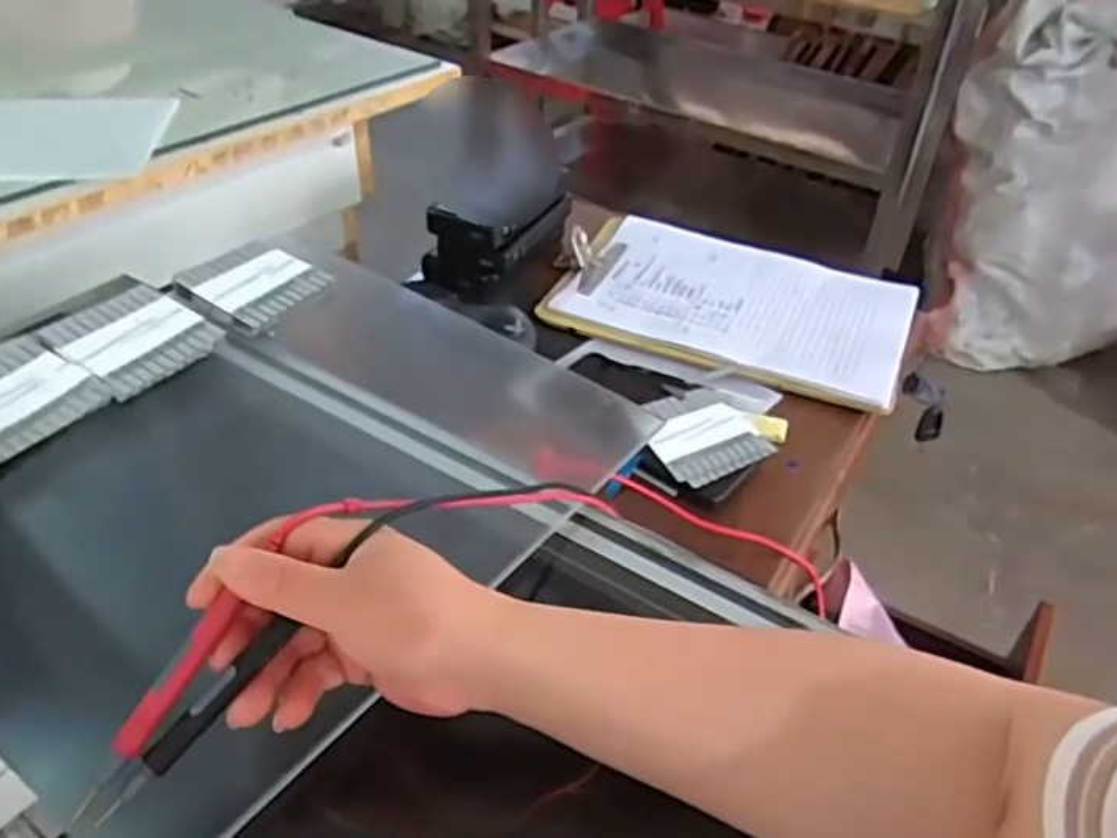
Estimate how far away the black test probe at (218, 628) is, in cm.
33.0
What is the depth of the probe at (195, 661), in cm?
33.1
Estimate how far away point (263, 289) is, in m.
0.593
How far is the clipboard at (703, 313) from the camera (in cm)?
80.9
